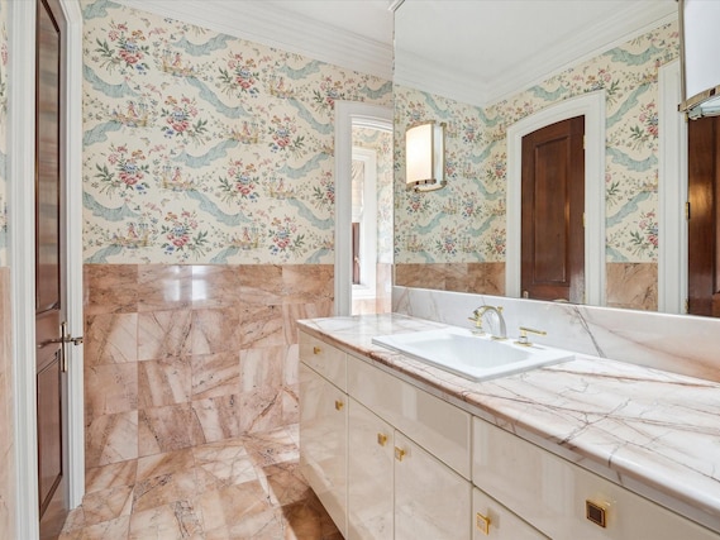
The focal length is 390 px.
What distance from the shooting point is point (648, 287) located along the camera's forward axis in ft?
3.81

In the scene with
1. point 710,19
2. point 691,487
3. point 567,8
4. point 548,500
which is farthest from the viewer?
point 567,8

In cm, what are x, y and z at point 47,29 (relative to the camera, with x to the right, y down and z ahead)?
(-124, -96, 159)

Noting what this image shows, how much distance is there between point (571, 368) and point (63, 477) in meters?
2.16

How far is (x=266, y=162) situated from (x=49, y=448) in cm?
186

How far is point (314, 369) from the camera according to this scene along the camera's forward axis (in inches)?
71.3

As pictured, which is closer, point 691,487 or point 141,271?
point 691,487

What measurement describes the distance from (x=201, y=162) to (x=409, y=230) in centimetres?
134

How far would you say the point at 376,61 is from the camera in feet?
9.63

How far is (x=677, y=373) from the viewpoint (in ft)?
3.41

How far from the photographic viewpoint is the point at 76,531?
1.71m

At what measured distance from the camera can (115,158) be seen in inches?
87.3

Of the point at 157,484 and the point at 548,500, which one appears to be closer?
the point at 548,500

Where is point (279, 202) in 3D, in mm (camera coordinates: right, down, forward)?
(-547, -457, 2662)

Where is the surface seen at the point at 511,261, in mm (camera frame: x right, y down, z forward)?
(651, -38, 1633)

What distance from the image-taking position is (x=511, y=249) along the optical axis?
1636mm

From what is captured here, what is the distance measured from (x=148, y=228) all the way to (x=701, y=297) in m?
2.52

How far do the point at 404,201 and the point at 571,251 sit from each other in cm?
115

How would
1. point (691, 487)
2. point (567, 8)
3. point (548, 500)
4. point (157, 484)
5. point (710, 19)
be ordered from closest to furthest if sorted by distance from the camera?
1. point (691, 487)
2. point (548, 500)
3. point (710, 19)
4. point (567, 8)
5. point (157, 484)

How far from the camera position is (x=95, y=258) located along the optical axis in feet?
7.19

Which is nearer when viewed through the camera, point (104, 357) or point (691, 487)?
point (691, 487)

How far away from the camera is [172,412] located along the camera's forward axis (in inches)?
93.8

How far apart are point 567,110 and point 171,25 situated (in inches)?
89.3
